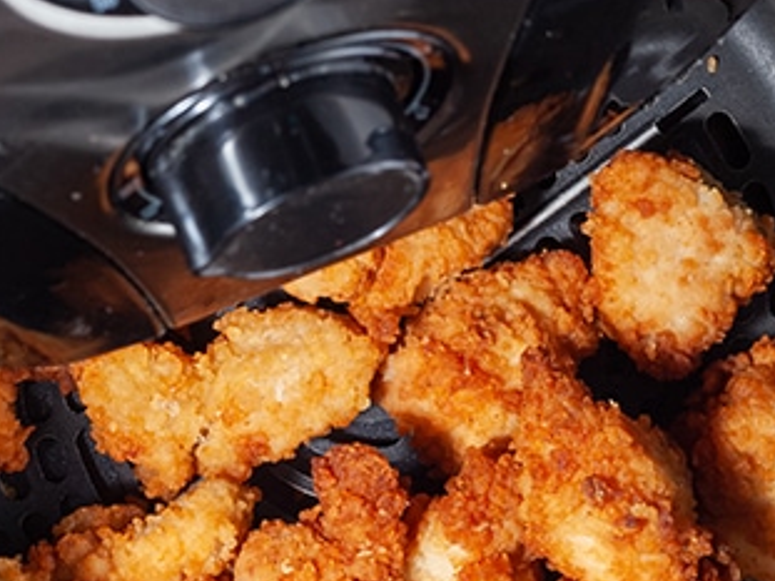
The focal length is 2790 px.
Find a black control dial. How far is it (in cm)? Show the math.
Position in the image: (292, 155)
Opposite edges: (140, 218), (444, 88)
Size in the image = sqrt((444 - 140)^2 + (218 - 88)^2) = 331 px
Actual size: about 4.3 cm
Distance = focal length * actual size / size in the image = 2790 * 4.3 / 331 = 36.2 cm
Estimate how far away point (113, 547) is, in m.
0.49
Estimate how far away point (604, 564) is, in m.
0.47
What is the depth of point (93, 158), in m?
0.37
